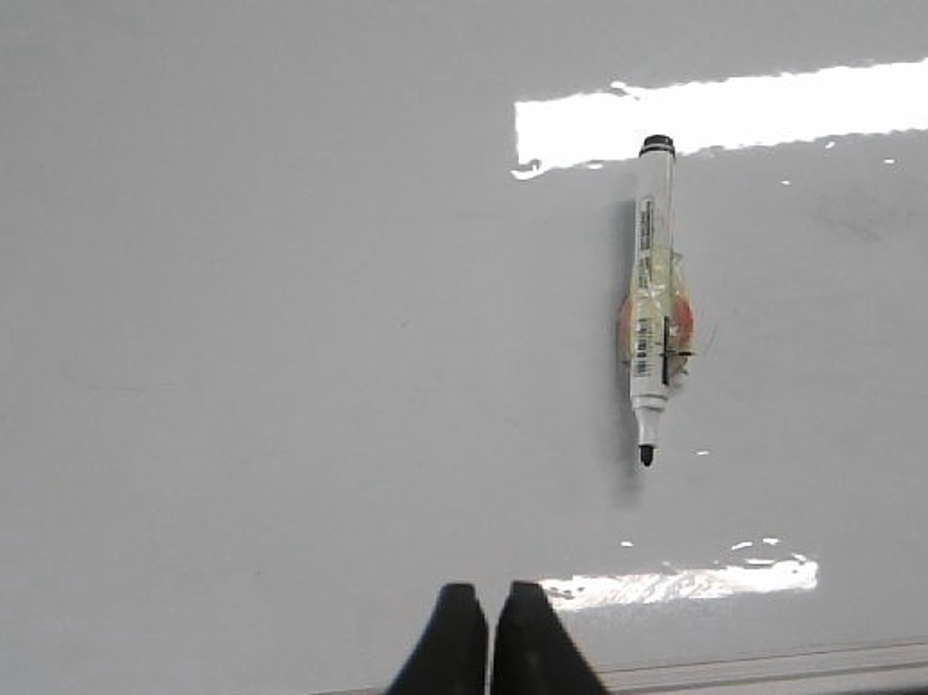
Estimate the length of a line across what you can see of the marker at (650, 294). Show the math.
Real size ≈ 13.2 cm
Opposite edges: (639, 454), (661, 135)
Size in the image = √((661 − 639)² + (454 − 135)²) = 320 px
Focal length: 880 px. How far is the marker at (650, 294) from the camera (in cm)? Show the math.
Distance from the camera = focal length × real size / size in the image = 880 × 13.2 / 320 = 36.3 cm
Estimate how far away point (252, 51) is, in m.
0.406
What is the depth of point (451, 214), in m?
0.383
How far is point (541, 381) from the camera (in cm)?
36.1
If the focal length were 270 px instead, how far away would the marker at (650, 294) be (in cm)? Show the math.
Distance from the camera = focal length × real size / size in the image = 270 × 13.2 / 320 = 11.1 cm
